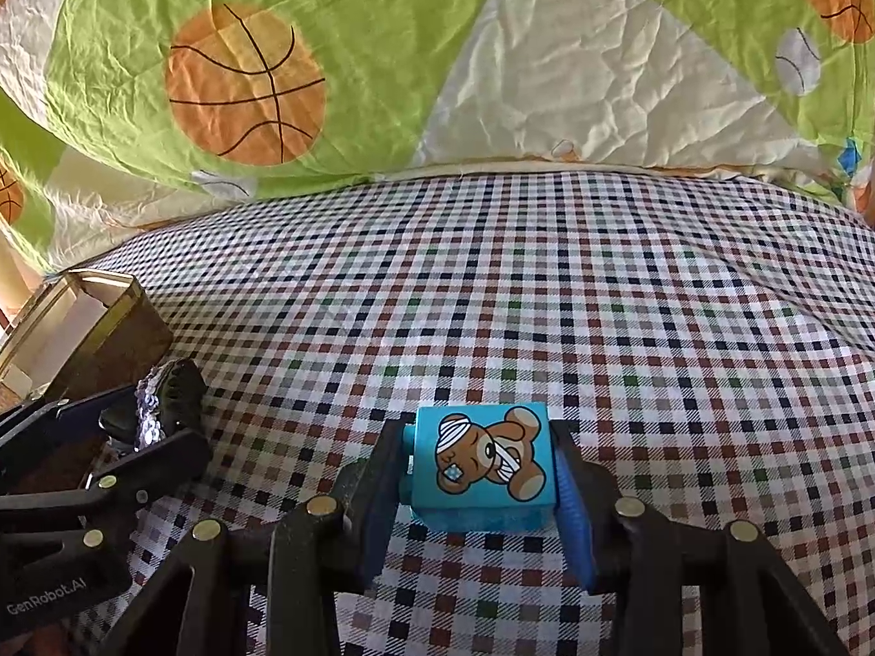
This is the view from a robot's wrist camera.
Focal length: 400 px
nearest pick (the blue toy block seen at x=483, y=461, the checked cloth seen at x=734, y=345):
The blue toy block
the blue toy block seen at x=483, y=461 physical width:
3.7 cm
